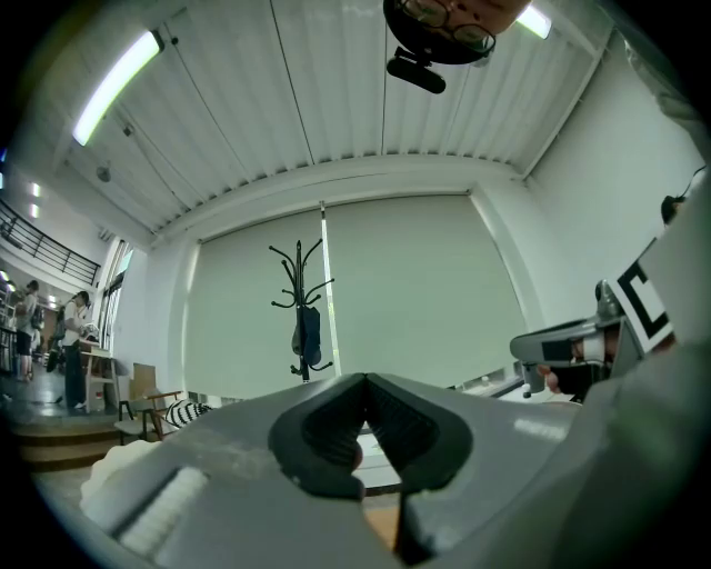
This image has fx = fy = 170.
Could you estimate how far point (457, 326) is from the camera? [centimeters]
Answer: 121.6
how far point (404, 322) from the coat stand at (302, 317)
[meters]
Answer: 0.789
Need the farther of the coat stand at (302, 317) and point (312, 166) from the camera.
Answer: point (312, 166)
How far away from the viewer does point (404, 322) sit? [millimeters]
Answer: 1247
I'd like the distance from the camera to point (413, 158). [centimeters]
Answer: 145.5
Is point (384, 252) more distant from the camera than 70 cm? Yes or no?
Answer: Yes
